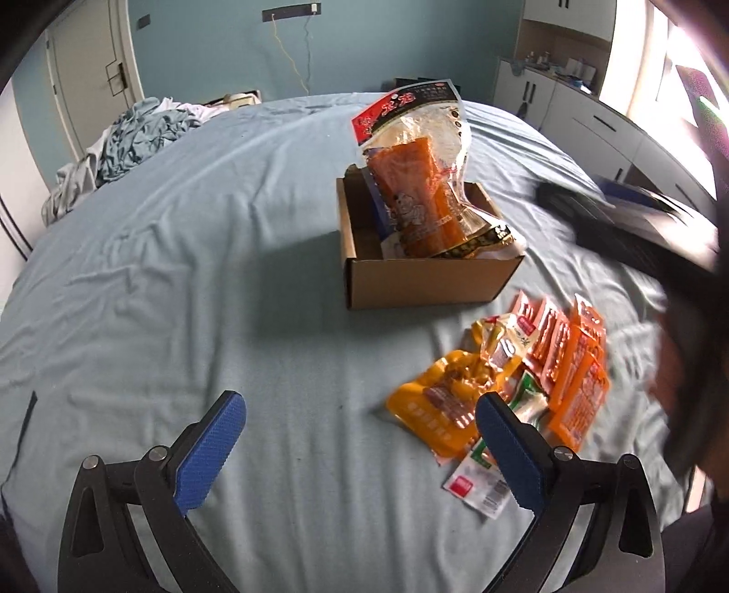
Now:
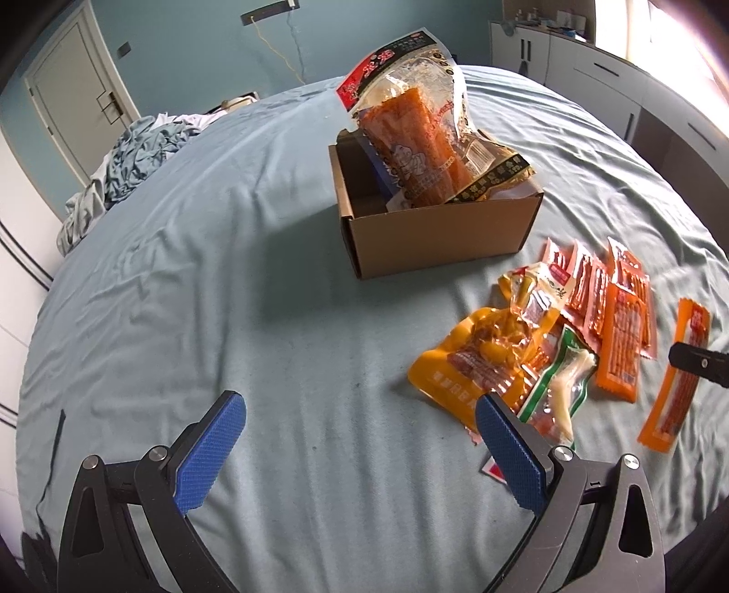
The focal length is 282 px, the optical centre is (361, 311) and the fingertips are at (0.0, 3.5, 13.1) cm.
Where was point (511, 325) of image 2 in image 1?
[479, 369]
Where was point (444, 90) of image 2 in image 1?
[451, 149]
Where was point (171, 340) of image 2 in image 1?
[158, 342]
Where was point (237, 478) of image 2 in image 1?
[225, 483]
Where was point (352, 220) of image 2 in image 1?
[355, 261]
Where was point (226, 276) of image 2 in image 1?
[220, 286]
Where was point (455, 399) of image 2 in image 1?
[425, 426]
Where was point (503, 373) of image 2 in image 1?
[468, 408]
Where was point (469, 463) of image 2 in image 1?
[433, 481]
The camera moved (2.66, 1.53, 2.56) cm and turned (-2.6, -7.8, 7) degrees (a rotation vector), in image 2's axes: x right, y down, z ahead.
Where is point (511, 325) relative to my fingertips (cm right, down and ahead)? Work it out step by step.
Same point in image 1: (479, 369)
Lens distortion: too large to triangulate
Estimated depth ≈ 18.4 cm
Right of the camera ≈ 10.9 cm
Down from the camera ≈ 1.0 cm
Offset = (right, down, depth) − fingertips = (10.9, 1.0, 18.4) − (0.0, 3.5, 13.1) = (10.9, -2.5, 5.3) cm
Between the fingers? no
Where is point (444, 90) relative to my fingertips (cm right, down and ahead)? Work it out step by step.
Same point in image 1: (451, 149)
Lens distortion: too large to triangulate
Estimated depth ≈ 18.3 cm
Right of the camera ≈ 7.3 cm
Down from the camera ≈ -19.5 cm
Offset = (right, down, depth) − fingertips = (7.3, -19.5, 18.3) − (0.0, 3.5, 13.1) = (7.3, -23.0, 5.2) cm
Between the fingers? no
